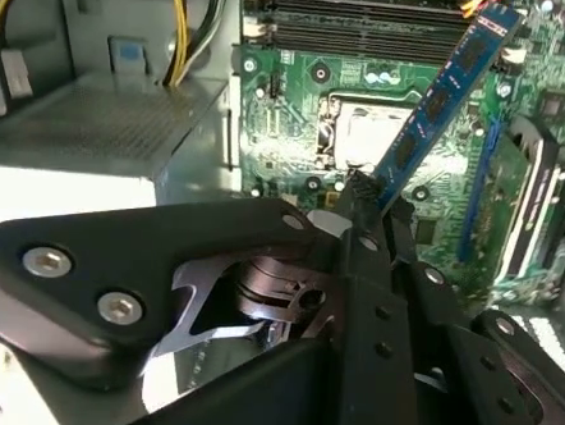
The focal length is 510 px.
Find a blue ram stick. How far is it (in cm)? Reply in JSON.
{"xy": [492, 28], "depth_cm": 13.9}
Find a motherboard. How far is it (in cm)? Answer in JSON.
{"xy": [353, 26], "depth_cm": 29.1}
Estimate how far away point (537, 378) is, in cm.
10.5
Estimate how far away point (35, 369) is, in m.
0.069
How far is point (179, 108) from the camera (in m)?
0.270
